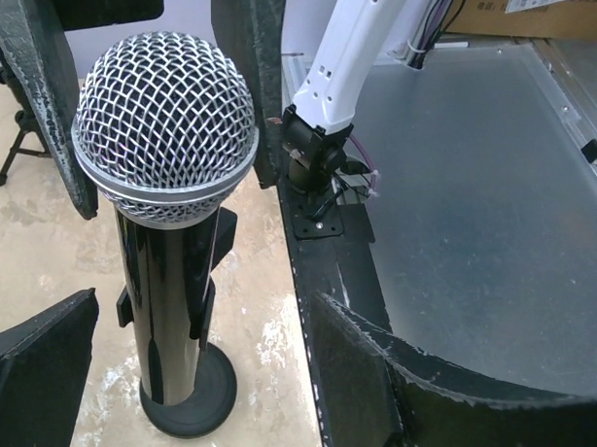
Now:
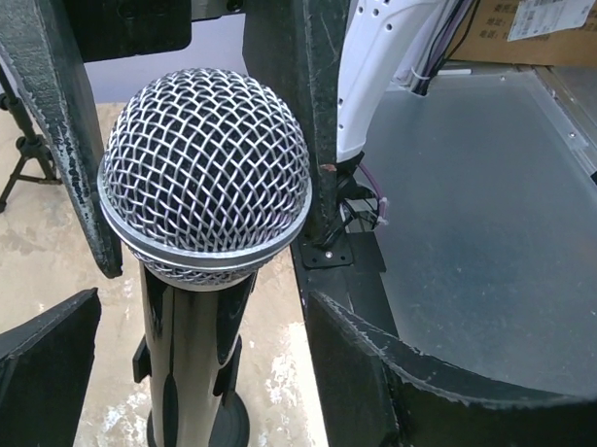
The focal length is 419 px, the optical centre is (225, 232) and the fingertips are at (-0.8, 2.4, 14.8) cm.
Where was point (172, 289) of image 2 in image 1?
[142, 229]
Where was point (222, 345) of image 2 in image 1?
[193, 285]
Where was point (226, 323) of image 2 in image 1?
[192, 262]
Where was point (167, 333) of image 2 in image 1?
[144, 276]
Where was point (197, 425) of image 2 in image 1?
[179, 366]
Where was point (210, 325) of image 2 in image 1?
[178, 264]
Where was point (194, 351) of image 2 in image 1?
[169, 292]
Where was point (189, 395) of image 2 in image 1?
[168, 338]
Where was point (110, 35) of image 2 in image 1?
[88, 5]
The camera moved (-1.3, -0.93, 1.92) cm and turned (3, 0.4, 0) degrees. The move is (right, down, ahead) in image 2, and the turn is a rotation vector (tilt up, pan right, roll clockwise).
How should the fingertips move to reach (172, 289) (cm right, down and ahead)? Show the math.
Match in image 1: (142, 229)
Lens distortion: small
With the camera's turn undone = (142, 229) rotated by (-3, -0.4, 0) degrees = (139, 251)
Disparity in y = 251 - 289 = -38 px
Pixels from centre = 251 - 232 = 19 px
Depth = (focal length * move down - pixels from centre * move ahead) / disparity = (419 * (-0.93) - 19 * 1.92) / (-38) = (-389.67 - 36.48) / (-38) = -426.15 / (-38) = 11.2 cm
Right of the camera = (x - centre x) * depth / focal length = (172 - 225) * 11.2 / 419 = -1.4 cm
Down from the camera = (y - centre y) * depth / focal length = (289 - 232) * 11.2 / 419 = 1.5 cm
From the fingertips = (right, down, depth) - fingertips = (-1.4, 1.5, 11.2) - (-0.8, 2.4, 14.8) = (-0.6, -0.9, -3.6) cm
Between the fingers? no
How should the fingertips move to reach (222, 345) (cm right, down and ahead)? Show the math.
Match in image 1: (193, 285)
Lens distortion: small
With the camera's turn undone = (193, 285) rotated by (-3, -0.4, 0) degrees = (190, 307)
Disparity in y = 307 - 345 = -38 px
Pixels from centre = 307 - 232 = 75 px
Depth = (focal length * move down - pixels from centre * move ahead) / disparity = (419 * (-0.93) - 75 * 1.92) / (-38) = (-389.67 - 144) / (-38) = -533.67 / (-38) = 14.0 cm
Right of the camera = (x - centre x) * depth / focal length = (222 - 225) * 14.0 / 419 = -0.1 cm
Down from the camera = (y - centre y) * depth / focal length = (345 - 232) * 14.0 / 419 = 3.8 cm
From the fingertips = (right, down, depth) - fingertips = (-0.1, 3.8, 14.0) - (-0.8, 2.4, 14.8) = (0.7, 1.4, -0.8) cm
Between the fingers? yes
